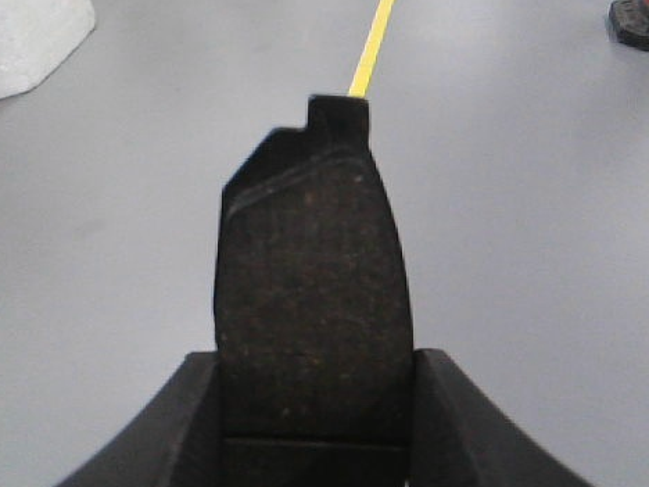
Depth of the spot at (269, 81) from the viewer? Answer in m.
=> Roughly 2.41m from the viewpoint.
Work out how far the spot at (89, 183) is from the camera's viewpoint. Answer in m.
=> I'd say 2.01m.
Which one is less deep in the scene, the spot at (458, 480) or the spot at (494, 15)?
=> The spot at (458, 480) is closest.
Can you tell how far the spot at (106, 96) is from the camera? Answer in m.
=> Approximately 2.44m.
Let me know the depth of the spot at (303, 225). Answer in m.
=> Close to 0.12m.
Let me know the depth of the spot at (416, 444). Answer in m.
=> About 0.12m.
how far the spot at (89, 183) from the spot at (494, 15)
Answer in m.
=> I get 1.66m.
